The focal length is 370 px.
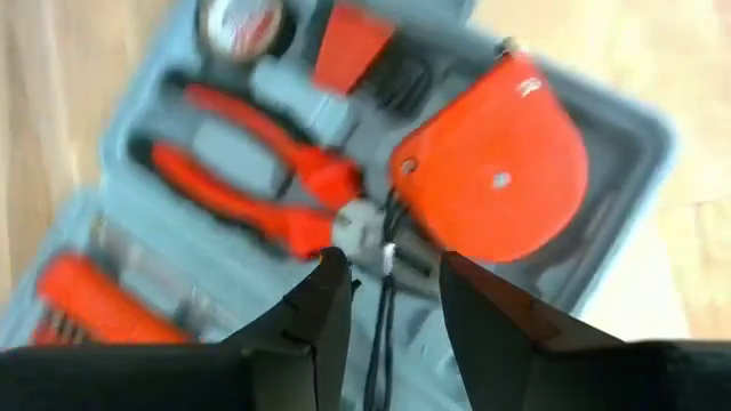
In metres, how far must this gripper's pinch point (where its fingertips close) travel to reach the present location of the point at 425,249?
0.03

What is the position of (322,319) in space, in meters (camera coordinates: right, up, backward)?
(-0.008, -0.020, -0.065)

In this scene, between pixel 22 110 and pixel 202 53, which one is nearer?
pixel 202 53

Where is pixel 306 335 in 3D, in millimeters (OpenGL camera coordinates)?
(-10, -21, -60)

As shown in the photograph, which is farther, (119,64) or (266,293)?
(119,64)

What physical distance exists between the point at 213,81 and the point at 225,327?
0.11 metres

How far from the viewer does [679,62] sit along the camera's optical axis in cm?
14.2

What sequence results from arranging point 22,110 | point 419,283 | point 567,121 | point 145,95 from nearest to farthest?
point 567,121 < point 419,283 < point 145,95 < point 22,110

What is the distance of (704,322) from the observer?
0.13m

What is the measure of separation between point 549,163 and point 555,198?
1.0 centimetres

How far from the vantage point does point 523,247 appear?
0.368 feet

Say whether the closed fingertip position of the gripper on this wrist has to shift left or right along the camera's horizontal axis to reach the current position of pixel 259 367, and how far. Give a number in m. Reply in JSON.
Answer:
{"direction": "left", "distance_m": 0.021}

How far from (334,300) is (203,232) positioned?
10.2 centimetres

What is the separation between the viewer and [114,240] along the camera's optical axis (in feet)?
0.54

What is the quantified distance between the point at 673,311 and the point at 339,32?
16.8 cm

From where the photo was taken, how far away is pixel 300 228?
0.14 m

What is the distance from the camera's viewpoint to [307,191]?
0.15m

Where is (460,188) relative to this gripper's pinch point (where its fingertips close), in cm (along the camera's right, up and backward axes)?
(1.8, 2.4, -0.4)

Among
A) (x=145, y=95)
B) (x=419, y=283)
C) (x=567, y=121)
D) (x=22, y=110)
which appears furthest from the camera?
(x=22, y=110)

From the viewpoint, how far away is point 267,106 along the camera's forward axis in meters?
0.16

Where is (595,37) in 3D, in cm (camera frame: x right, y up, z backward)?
(9.3, 6.8, -14.9)

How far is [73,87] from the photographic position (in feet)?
0.66

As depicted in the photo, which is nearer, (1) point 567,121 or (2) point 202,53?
(1) point 567,121

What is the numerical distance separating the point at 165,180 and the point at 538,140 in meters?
0.15

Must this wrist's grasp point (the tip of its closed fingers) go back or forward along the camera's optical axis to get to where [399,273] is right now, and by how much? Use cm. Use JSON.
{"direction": "forward", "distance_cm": 2.9}

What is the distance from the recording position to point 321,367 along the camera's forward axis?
0.06 m

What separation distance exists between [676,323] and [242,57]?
0.662 feet
